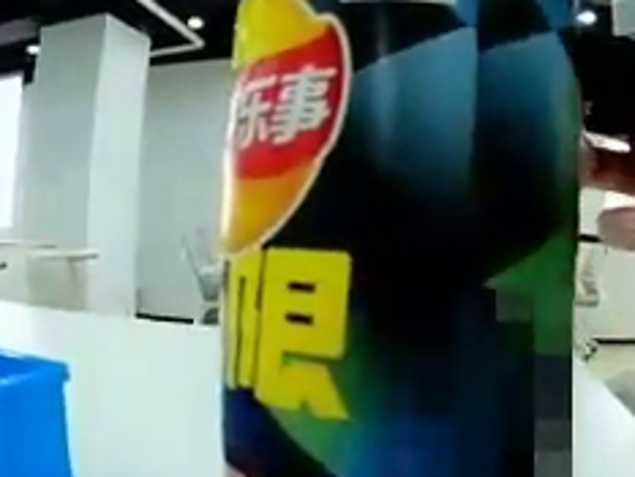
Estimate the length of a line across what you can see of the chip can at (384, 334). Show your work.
Real size ≈ 5.6 cm
Opposite edges: (221, 327), (570, 344)
Apparent size = sqrt((570 - 221)^2 + (344 - 327)^2) = 349 px
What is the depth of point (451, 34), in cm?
7.7
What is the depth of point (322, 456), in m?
0.079
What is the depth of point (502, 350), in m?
0.081
